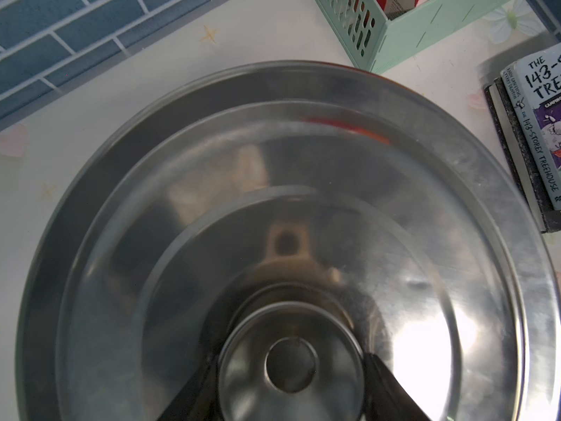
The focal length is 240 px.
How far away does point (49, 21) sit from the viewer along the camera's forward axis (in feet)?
1.116

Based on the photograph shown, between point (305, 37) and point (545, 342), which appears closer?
point (545, 342)

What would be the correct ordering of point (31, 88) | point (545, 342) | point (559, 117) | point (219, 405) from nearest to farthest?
point (219, 405) → point (545, 342) → point (559, 117) → point (31, 88)

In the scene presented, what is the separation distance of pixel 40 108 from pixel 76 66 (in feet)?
0.287

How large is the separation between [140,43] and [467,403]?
21.98 inches

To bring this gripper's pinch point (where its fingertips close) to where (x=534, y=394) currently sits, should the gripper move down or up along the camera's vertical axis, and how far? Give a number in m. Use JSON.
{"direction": "down", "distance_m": 0.023}

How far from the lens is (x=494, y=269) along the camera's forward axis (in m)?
0.114

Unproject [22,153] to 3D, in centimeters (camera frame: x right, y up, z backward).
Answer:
(-39.0, 8.1, -38.4)

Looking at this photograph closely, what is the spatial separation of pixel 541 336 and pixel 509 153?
33.8cm

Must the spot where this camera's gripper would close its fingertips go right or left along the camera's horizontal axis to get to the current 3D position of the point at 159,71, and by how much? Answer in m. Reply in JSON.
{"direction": "left", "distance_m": 0.193}

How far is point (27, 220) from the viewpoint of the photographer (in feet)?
1.201

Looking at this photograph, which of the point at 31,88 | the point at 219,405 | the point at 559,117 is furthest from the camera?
the point at 31,88

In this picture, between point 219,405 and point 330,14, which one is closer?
point 219,405

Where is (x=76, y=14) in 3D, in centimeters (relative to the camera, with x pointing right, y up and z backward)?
(-27.3, 24.6, -34.9)

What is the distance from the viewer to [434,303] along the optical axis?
0.113 m

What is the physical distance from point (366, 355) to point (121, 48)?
529mm

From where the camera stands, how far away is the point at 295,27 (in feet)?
1.279

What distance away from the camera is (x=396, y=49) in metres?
0.322

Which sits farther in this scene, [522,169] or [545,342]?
[522,169]

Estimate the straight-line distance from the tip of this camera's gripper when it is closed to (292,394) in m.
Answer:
0.015

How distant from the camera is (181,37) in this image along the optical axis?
0.401 metres

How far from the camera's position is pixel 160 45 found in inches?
15.81

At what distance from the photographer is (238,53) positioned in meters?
0.391

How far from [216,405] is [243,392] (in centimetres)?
1.1

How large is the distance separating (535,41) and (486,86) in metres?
0.105

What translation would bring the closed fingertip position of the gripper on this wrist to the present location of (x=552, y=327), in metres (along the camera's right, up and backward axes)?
(0.125, 0.004, -0.011)

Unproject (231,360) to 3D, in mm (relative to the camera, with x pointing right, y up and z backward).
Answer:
(-19, -55, -91)
